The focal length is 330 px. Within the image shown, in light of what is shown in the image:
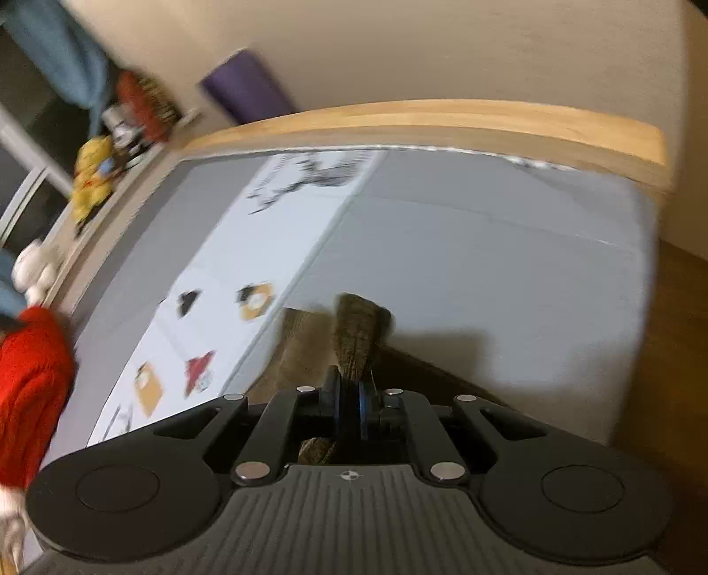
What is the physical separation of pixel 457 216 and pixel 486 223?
35 millimetres

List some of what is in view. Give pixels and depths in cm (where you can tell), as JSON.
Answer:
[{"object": "wooden bed rail", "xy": [443, 120], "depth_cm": 36.5}, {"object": "red garment", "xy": [31, 389]}, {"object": "pants", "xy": [356, 341]}]

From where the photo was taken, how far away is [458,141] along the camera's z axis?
367 mm

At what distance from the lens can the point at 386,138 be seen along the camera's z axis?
447mm

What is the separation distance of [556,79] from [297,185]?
2.051 feet

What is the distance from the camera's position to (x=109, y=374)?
1.878ft

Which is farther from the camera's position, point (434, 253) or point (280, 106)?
point (280, 106)

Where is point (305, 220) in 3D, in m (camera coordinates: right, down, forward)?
(-0.065, -0.113, 0.473)

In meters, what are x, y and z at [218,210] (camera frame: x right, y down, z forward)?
(-0.287, -0.190, 0.665)

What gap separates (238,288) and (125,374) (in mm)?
331

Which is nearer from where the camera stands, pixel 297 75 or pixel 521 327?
pixel 521 327

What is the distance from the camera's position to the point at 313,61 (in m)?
0.87

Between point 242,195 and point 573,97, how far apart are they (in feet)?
2.54

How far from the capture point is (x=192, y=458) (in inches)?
2.26

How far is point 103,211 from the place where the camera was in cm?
102.0

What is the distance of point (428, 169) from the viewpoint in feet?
1.28

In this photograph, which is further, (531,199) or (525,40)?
(525,40)

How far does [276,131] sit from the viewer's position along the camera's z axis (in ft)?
2.07
